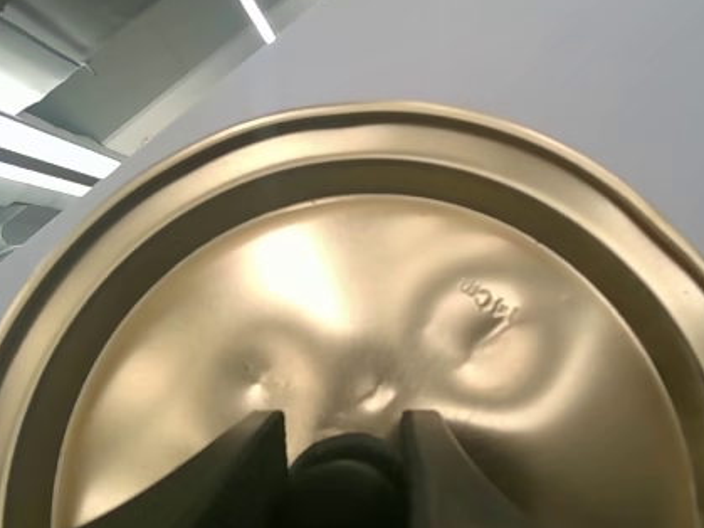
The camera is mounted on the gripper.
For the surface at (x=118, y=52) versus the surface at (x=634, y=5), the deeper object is the surface at (x=118, y=52).
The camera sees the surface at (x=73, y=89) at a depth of 69.0 inches.
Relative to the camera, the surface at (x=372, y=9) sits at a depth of 12.1 inches.
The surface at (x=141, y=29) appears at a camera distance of 67.0 inches.
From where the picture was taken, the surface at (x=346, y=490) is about 4.7 inches away.
